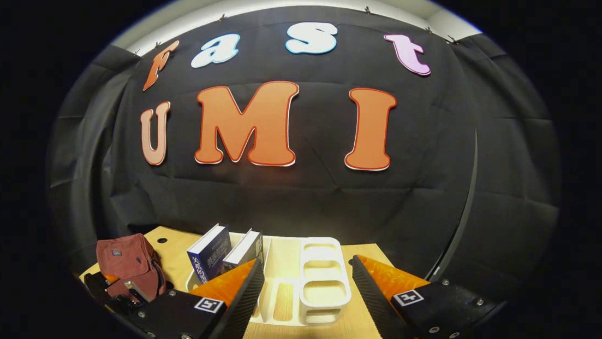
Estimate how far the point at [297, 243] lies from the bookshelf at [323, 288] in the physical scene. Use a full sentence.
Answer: The bookshelf at [323, 288] and the point at [297, 243] sit about 17.9 cm from each other.
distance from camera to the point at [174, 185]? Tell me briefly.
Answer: The depth at the point at [174, 185] is 59.4 cm.
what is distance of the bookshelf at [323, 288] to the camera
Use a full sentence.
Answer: In this image, the depth of the bookshelf at [323, 288] is roughly 26.3 cm.
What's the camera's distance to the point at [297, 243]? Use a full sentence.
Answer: From the viewpoint of this photo, the point at [297, 243] is 42.9 cm away.
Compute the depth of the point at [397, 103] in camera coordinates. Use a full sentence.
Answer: In camera coordinates, the point at [397, 103] has a depth of 50.0 cm.
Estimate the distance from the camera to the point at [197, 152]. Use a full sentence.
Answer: The distance between the lens and the point at [197, 152] is 54.4 cm.
